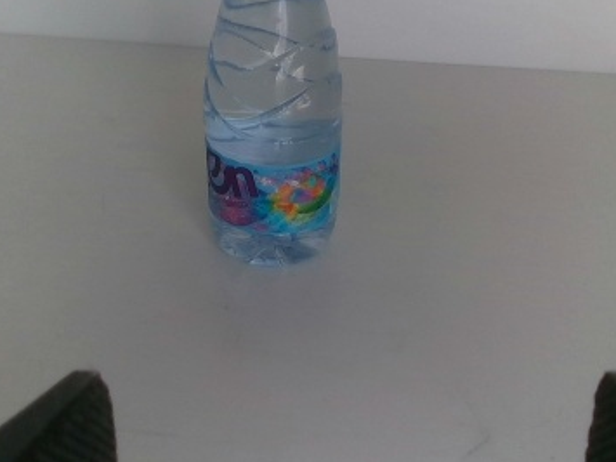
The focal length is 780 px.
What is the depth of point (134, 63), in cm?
61.8
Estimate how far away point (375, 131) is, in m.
0.532
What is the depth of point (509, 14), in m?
0.605
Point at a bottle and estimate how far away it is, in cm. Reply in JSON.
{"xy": [273, 77], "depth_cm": 33.7}
